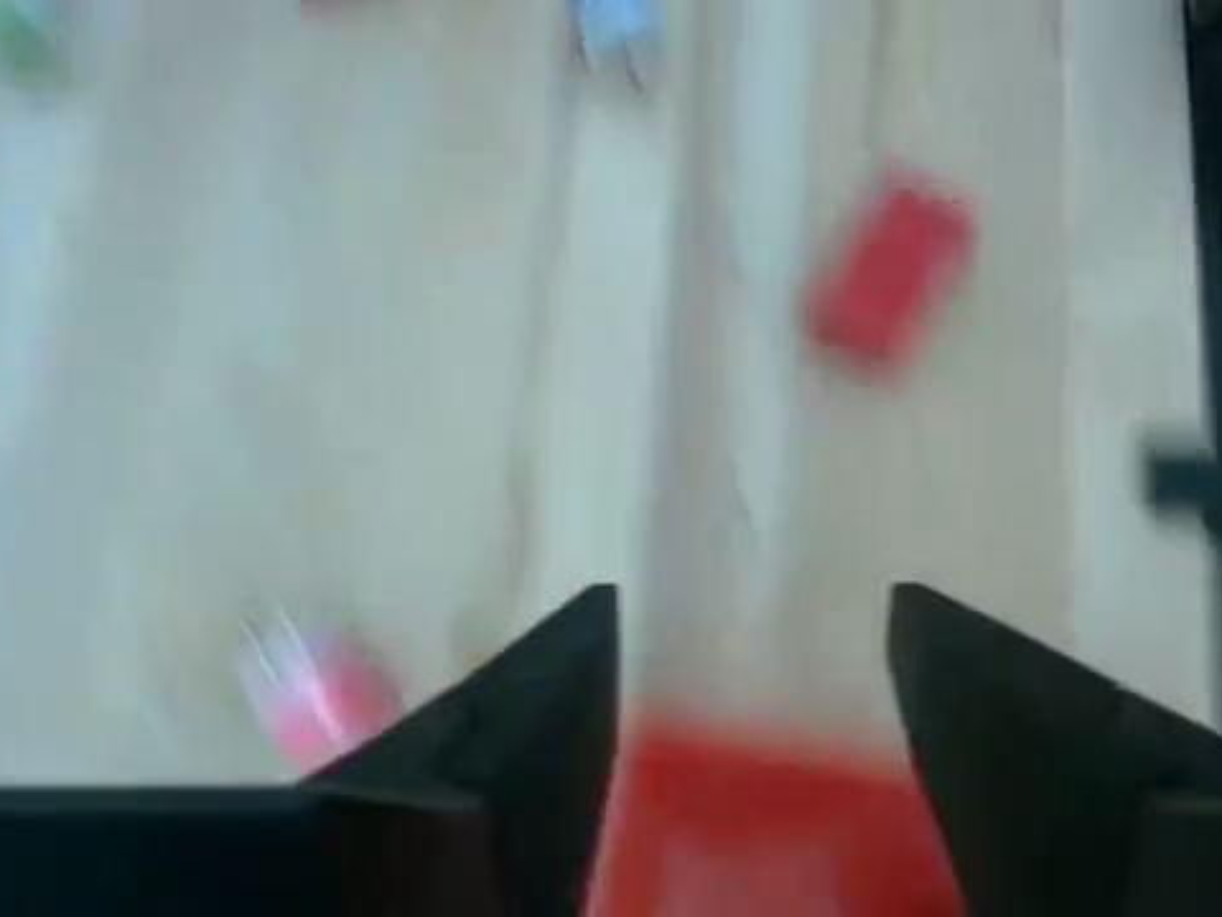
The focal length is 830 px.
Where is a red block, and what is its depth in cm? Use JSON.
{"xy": [897, 276], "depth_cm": 26.5}
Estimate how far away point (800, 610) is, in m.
0.260
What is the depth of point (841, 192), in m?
0.290
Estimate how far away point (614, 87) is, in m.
0.308
